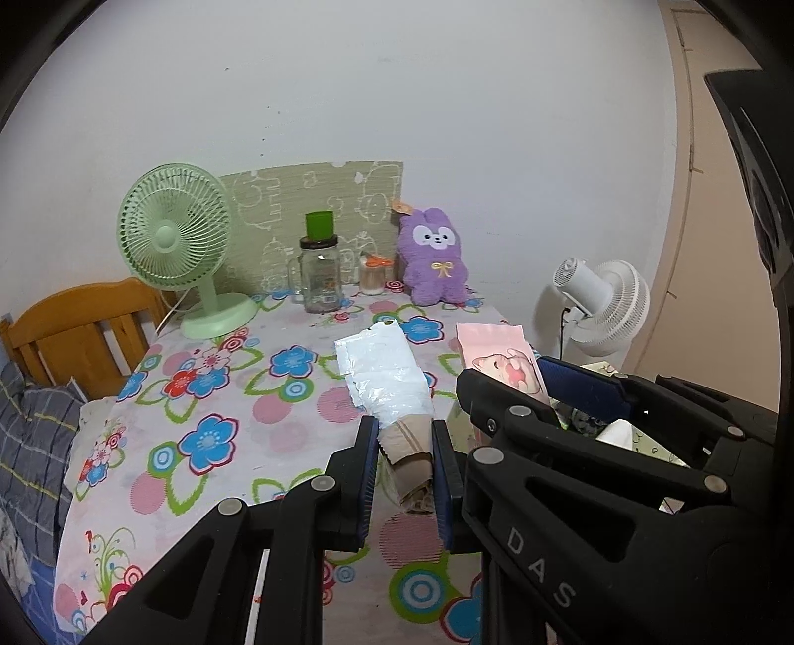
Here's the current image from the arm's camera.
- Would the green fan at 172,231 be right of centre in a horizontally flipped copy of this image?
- yes
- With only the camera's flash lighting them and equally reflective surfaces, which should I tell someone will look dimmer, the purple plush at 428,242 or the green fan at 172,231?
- the purple plush
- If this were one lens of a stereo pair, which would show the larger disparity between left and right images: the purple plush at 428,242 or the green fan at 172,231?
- the green fan
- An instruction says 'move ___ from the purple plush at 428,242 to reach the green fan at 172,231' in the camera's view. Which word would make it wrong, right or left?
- right
